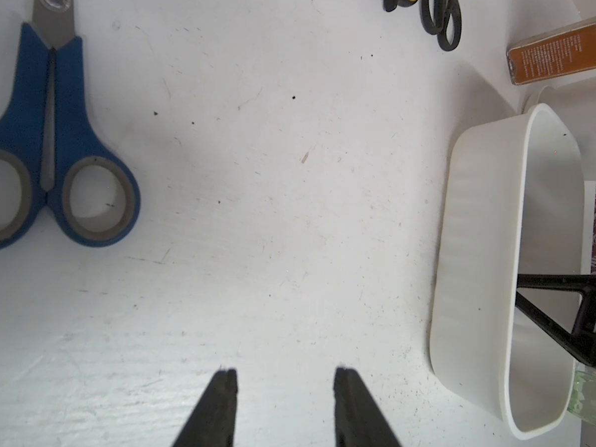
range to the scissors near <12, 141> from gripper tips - 12.3 centimeters.
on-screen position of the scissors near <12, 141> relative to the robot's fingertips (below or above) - Above.
